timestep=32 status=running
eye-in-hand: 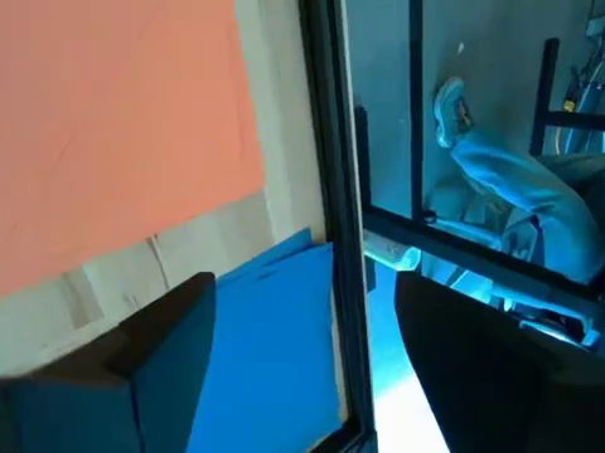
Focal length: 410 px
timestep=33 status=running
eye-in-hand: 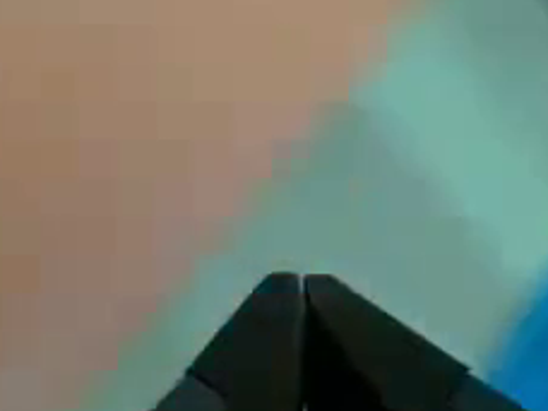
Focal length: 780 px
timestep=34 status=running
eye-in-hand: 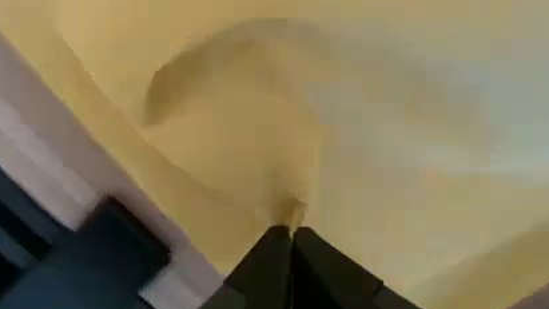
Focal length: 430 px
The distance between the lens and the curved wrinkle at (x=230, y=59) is 11.7 cm.
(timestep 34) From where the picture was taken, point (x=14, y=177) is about 12.4 cm away.
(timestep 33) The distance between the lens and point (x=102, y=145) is 13.7 cm.
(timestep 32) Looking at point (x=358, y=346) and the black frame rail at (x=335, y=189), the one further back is point (x=358, y=346).
